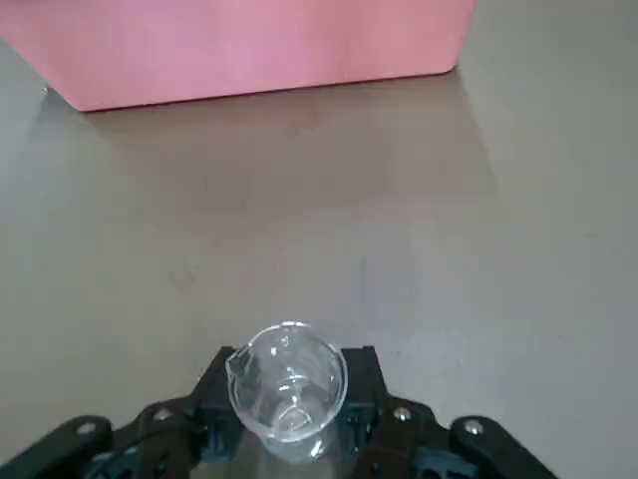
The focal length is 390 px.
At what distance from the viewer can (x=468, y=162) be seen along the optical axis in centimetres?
24.4

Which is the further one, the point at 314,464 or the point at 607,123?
the point at 607,123

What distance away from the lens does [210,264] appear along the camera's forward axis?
226mm

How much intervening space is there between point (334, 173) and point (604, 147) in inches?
6.69

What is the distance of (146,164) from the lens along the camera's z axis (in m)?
0.270

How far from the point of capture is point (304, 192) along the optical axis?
9.64 inches

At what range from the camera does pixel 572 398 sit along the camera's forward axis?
17.3 cm

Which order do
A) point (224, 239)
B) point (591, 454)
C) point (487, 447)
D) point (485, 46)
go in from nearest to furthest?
point (487, 447) → point (591, 454) → point (224, 239) → point (485, 46)

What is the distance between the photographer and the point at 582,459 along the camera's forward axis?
0.533 ft

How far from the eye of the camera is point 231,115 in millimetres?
286

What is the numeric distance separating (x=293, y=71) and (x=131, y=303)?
189 mm

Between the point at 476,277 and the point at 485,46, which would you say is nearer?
the point at 476,277

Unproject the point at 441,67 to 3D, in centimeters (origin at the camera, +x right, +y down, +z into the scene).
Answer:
(8.6, -12.7, 27.7)

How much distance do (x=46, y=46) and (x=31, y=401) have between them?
21.8 cm

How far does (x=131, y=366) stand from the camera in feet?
0.660

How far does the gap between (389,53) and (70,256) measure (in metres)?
0.248

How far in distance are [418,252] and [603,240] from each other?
101mm

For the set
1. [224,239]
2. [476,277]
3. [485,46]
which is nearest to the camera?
[476,277]

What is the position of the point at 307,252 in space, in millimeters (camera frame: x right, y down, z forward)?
(-8, 5, 224)

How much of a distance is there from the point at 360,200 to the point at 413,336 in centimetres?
8.8

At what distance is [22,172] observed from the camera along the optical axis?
0.916 ft

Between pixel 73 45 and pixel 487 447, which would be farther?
pixel 73 45

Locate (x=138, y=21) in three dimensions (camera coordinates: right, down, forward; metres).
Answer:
(-0.113, -0.137, 0.235)
